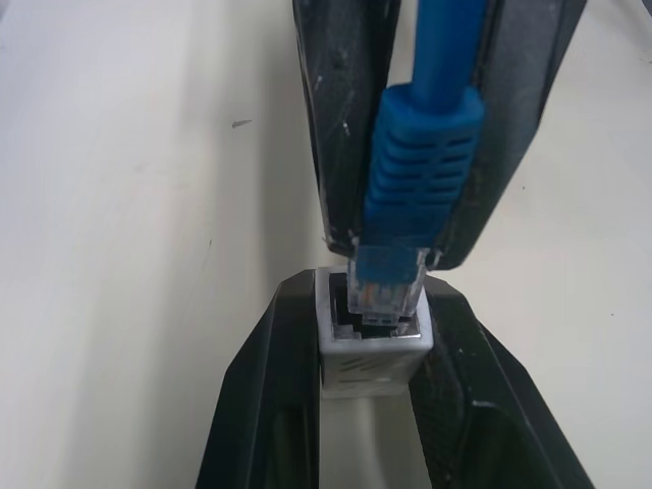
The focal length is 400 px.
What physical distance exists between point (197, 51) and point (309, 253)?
0.103 m

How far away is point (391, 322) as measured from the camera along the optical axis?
0.069m

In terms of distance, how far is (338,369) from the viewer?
0.076 meters

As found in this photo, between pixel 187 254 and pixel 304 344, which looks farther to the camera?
pixel 187 254

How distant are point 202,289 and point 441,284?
2.53 inches

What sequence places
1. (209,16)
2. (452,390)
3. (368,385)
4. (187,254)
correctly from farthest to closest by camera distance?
(209,16), (187,254), (368,385), (452,390)

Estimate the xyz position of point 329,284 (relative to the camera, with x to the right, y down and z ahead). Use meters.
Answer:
(0.001, 0.007, 0.076)

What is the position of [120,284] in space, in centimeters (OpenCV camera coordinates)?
(-5.6, 1.1, 11.0)

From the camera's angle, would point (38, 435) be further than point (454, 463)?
Yes

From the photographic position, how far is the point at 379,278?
61 mm

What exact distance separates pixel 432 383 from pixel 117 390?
75 mm

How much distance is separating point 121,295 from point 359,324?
0.072 m

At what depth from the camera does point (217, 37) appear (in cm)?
16.5

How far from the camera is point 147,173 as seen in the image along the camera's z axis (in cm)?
13.0

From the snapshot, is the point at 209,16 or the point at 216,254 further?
the point at 209,16

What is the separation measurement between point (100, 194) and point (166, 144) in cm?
2.7

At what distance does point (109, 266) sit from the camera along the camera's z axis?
0.113m

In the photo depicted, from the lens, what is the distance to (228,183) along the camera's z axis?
0.425 feet

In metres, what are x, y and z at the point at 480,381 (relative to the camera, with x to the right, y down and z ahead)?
(0.023, 0.021, 0.060)

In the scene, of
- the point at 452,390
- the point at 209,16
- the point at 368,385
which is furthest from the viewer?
the point at 209,16

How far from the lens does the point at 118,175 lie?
12.9cm

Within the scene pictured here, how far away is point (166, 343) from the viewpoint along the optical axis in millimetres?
103

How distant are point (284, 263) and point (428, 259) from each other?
6.3 cm
